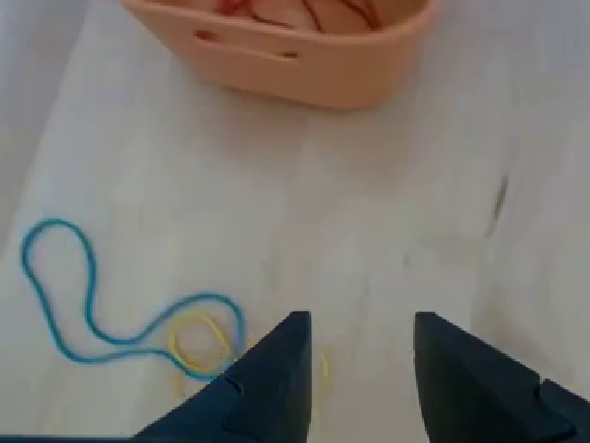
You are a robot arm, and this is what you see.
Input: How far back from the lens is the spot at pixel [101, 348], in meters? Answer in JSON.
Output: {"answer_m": 0.239}
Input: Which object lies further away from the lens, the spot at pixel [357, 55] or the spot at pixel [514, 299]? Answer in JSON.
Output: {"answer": "spot at pixel [514, 299]"}
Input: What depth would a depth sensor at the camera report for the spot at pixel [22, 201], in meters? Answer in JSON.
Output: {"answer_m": 0.264}
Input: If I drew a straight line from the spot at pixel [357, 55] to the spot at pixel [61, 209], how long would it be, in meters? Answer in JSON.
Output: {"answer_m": 0.169}
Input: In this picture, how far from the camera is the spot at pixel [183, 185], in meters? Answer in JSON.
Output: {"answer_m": 0.255}
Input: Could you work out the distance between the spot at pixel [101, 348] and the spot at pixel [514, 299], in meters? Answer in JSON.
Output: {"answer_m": 0.193}
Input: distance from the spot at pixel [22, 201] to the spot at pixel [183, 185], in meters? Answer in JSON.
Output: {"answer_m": 0.088}
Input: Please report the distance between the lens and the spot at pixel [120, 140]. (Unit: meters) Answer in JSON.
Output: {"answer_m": 0.266}
